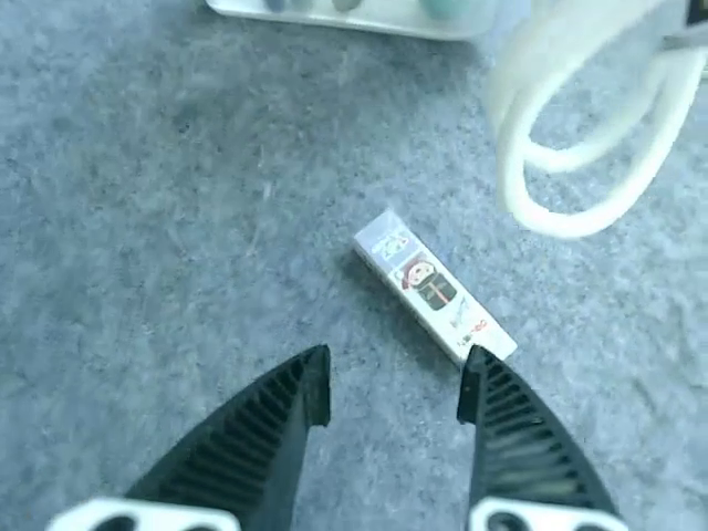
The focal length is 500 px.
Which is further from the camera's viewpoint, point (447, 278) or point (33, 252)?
point (33, 252)

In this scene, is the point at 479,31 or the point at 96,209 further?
the point at 479,31

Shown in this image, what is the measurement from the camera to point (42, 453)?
6.28 inches

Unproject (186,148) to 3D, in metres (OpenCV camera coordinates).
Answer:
(-0.069, -0.045, 0.192)

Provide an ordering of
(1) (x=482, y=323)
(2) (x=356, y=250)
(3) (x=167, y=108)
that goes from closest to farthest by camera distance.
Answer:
1. (1) (x=482, y=323)
2. (2) (x=356, y=250)
3. (3) (x=167, y=108)

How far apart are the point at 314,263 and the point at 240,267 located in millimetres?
26

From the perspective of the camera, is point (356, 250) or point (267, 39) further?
point (267, 39)

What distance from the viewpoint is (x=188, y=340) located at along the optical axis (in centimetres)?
16.9

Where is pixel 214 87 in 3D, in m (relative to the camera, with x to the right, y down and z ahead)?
(-0.061, -0.071, 0.200)

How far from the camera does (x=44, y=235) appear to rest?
0.183m

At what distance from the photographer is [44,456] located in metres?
0.159

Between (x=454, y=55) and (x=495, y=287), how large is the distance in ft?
0.320

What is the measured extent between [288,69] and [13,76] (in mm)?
115

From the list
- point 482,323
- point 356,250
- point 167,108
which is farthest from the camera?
point 167,108

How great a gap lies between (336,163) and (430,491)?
0.117 m

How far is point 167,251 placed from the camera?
179 mm

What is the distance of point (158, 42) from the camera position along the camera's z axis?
0.209 meters

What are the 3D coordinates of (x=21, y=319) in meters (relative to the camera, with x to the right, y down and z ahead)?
(-0.120, 0.018, 0.173)

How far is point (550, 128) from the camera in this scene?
190 millimetres

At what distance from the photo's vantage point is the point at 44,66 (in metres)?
0.207

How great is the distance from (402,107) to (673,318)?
0.121 metres

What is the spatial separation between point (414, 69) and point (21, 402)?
18.5 cm

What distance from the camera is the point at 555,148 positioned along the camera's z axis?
0.188 metres
